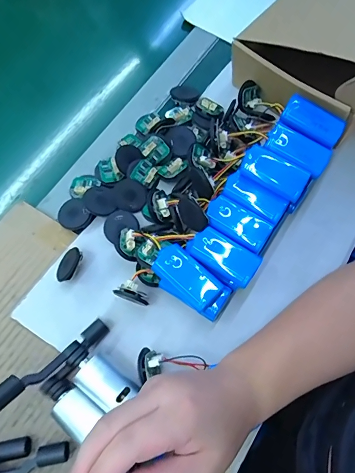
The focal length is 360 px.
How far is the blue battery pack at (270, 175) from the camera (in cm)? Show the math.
Endpoints: (244, 155), (305, 191)
True span ≈ 7.4 cm
Span in pixels = √((305 - 244)² + (191 - 155)²) = 71 px
Depth = focal length × true span / span in pixels = 360 × 7.4 / 71 = 37.5 cm
